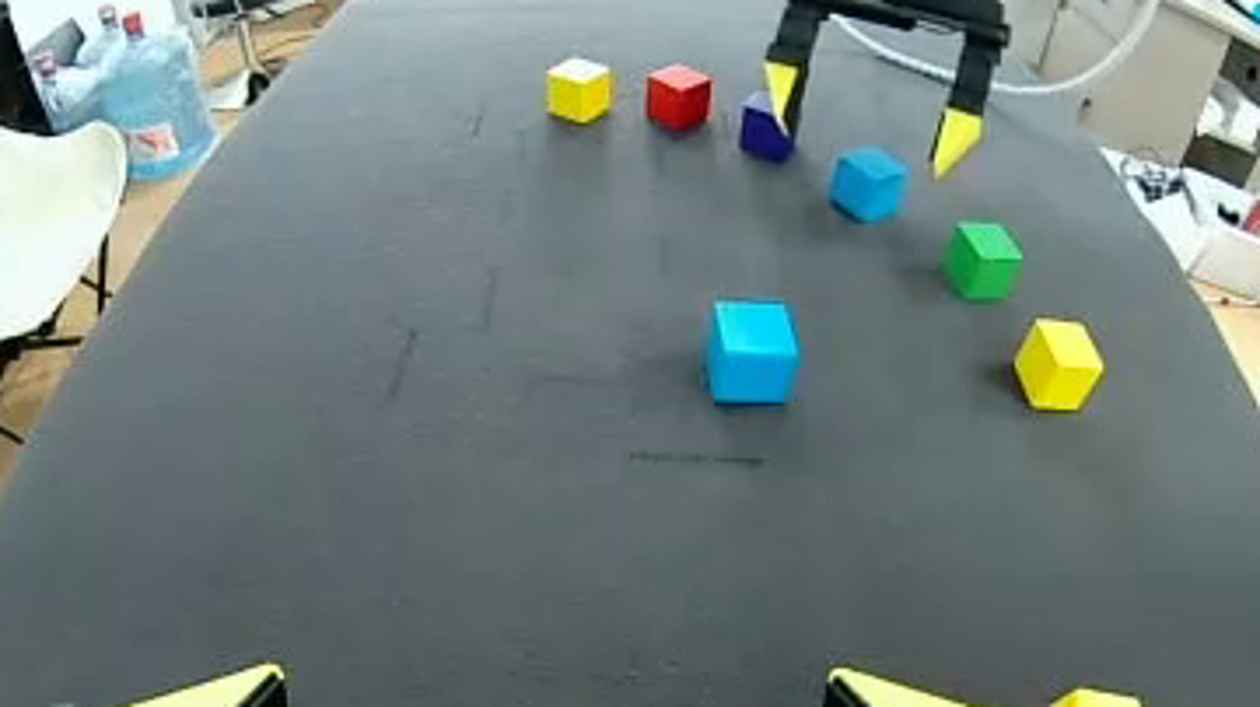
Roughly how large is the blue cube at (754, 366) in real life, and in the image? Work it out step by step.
Real size: about 4.2 cm
Endpoints: (754, 302), (754, 404)
Size in pixels = 404 - 302 = 102 px
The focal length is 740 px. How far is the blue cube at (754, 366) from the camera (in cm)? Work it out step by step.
Depth = focal length * real size / size in pixels = 740 * 4.2 / 102 = 30.5 cm
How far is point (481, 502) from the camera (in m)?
0.274
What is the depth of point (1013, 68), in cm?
56.0
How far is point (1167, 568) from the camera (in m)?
0.237
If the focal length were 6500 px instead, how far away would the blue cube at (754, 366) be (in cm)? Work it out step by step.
Depth = focal length * real size / size in pixels = 6500 * 4.2 / 102 = 267.6 cm
